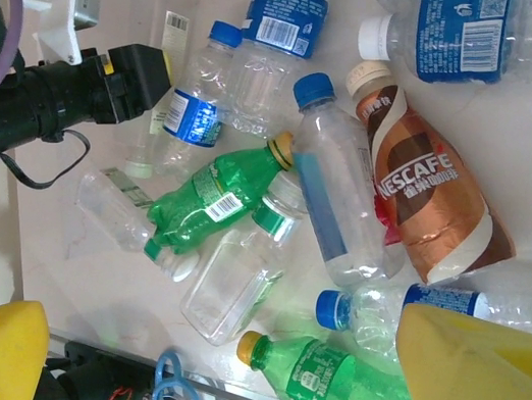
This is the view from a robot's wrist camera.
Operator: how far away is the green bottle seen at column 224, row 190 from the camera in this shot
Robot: The green bottle seen at column 224, row 190 is at a depth of 349 mm.
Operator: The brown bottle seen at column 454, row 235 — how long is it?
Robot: The physical length of the brown bottle seen at column 454, row 235 comes to roughly 159 mm.
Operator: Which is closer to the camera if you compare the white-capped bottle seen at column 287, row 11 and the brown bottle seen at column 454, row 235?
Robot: The nearer to the camera, of the white-capped bottle seen at column 287, row 11 and the brown bottle seen at column 454, row 235, is the brown bottle.
